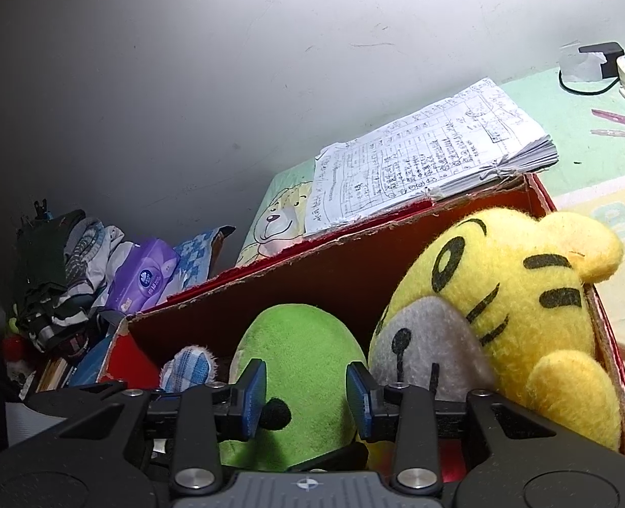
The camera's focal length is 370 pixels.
pixel column 287, row 351 depth value (cm) = 16.6
farther object (pixel column 458, row 414 | pixel column 550, row 142) = pixel column 550, row 142
pixel column 30, row 104 range from camera (cm) = 58.4
